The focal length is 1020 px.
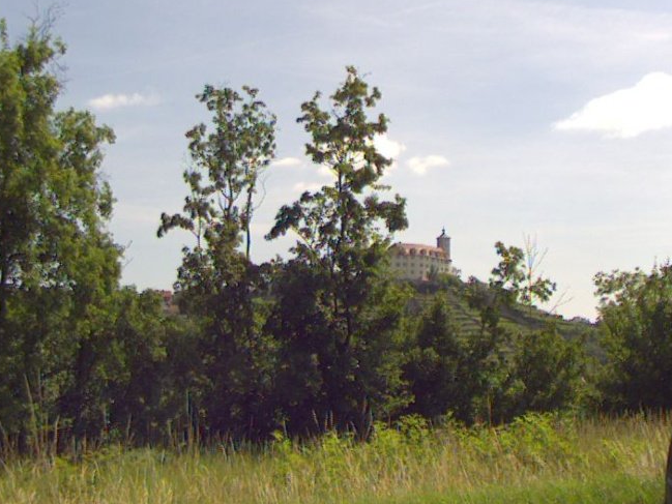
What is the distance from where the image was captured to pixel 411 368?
27539 mm

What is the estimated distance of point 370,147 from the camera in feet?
86.2

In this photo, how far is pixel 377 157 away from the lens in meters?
26.1

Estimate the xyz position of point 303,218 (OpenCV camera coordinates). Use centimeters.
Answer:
(-88, -80, 2596)

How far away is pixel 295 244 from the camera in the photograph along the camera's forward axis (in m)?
25.3

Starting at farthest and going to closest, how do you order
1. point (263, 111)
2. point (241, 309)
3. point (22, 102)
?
point (263, 111), point (241, 309), point (22, 102)

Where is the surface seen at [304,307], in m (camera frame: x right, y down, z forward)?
(-0.77, 1.24, 23.66)

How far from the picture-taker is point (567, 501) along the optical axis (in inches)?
345

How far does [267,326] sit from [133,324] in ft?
15.0

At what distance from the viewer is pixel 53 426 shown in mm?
21722

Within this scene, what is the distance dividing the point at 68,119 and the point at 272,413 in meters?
9.76

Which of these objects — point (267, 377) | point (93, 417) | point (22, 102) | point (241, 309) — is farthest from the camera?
point (267, 377)

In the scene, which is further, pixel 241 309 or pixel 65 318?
pixel 241 309

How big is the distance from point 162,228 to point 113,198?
10.8ft

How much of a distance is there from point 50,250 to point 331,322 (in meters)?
7.41

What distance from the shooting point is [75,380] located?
2260 centimetres

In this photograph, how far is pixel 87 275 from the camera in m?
19.9

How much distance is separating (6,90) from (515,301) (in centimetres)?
1644

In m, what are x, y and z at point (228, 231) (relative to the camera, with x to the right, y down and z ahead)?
(-3.13, -0.56, 28.99)

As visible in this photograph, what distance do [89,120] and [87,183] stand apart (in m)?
1.40

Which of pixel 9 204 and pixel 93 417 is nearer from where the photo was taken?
pixel 9 204

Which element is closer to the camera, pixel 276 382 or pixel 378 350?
pixel 276 382

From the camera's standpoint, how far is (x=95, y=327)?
73.6 ft
